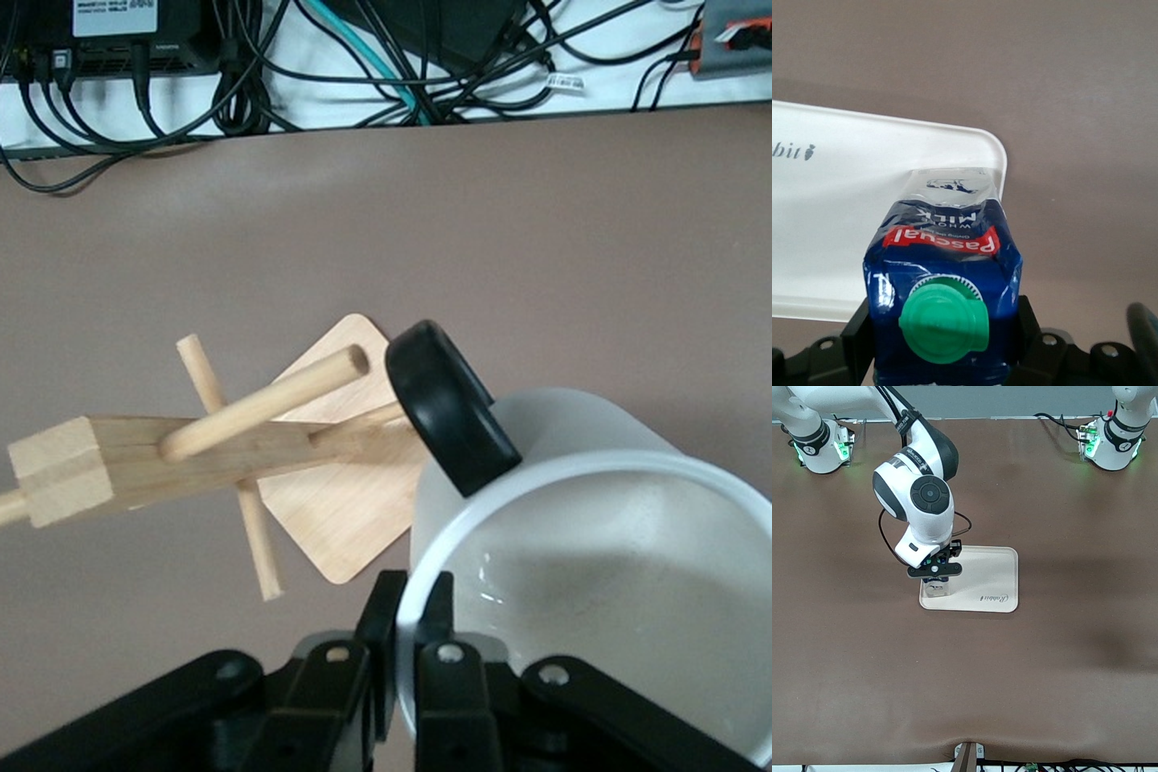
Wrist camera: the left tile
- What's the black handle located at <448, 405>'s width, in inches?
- 0.6in
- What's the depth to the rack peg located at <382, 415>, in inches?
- 18.2in
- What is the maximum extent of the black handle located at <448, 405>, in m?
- 0.036m
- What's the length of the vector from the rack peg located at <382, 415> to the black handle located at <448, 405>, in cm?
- 34.4cm
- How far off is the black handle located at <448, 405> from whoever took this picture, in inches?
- 4.8in
